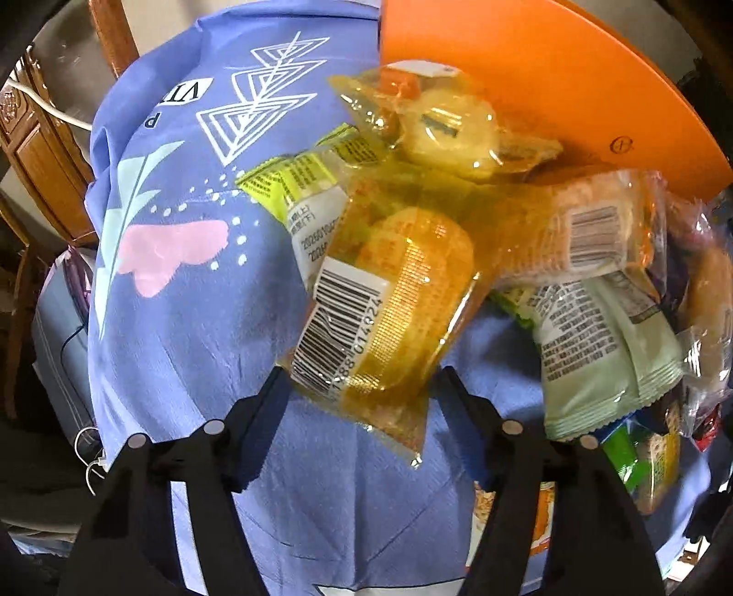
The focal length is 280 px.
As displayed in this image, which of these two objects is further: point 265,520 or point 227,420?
point 265,520

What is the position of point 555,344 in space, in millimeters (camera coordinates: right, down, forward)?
(71, 16, 86)

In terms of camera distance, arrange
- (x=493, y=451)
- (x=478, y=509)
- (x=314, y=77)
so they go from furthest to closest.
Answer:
(x=314, y=77) → (x=478, y=509) → (x=493, y=451)

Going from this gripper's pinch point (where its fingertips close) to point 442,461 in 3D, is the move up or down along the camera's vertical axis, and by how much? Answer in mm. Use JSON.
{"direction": "down", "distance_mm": 38}

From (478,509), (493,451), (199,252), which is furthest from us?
(199,252)

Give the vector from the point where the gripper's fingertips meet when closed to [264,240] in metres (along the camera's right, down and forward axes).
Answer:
(-0.051, -0.067, 0.007)

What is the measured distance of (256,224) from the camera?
5.55 inches

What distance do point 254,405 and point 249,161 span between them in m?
0.147

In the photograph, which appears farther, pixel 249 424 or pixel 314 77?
pixel 314 77

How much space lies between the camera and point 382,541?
0.323 feet

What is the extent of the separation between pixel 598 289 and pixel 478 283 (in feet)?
0.190

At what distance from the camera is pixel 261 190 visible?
128mm

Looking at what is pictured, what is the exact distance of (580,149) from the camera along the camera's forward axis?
0.120 m

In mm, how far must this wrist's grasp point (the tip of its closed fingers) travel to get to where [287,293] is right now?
52

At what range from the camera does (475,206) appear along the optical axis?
8.5 centimetres

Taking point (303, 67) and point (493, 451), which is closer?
point (493, 451)

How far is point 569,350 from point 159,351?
7.34 inches

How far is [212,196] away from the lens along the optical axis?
145 mm

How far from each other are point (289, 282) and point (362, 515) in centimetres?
11.8

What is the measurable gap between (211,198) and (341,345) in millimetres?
129

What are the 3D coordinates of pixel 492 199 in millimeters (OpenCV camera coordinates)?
(45, -35, 86)

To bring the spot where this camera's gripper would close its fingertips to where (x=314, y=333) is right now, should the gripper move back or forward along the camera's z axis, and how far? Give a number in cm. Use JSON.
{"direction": "back", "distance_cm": 3.9}

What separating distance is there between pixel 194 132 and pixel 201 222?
0.324ft

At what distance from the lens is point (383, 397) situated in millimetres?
89

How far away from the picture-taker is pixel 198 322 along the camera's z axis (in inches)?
4.92

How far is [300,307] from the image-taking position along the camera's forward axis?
0.424ft

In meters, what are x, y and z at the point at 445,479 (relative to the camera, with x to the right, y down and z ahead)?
(0.039, 0.083, 0.108)
